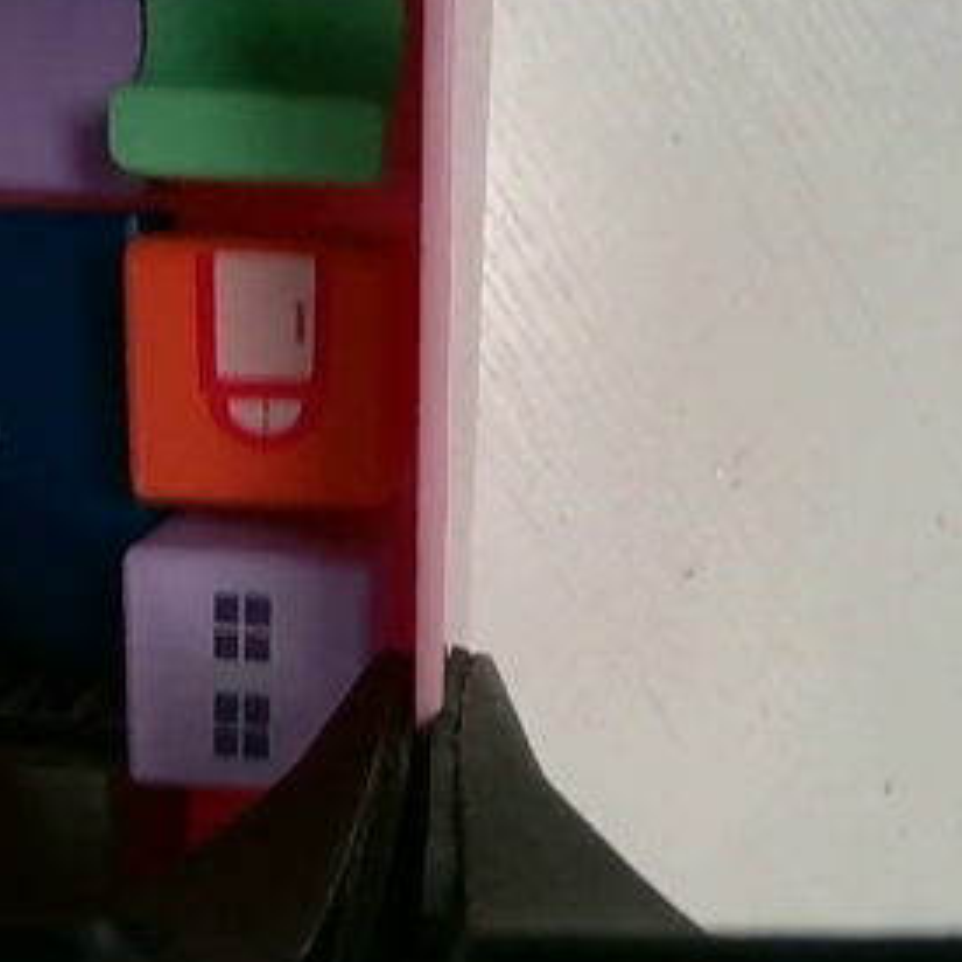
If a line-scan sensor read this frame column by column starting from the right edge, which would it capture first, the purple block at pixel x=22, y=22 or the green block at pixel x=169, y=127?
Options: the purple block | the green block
the green block
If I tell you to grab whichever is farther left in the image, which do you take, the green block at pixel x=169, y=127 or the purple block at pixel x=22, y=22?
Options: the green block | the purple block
the purple block
